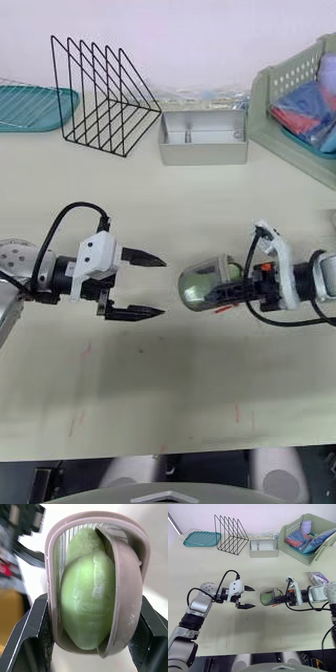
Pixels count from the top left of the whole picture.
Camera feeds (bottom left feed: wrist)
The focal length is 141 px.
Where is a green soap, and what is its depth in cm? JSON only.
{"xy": [88, 596], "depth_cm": 5.7}
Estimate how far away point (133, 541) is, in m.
0.063
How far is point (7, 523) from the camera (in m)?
0.156
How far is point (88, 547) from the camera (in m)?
0.067
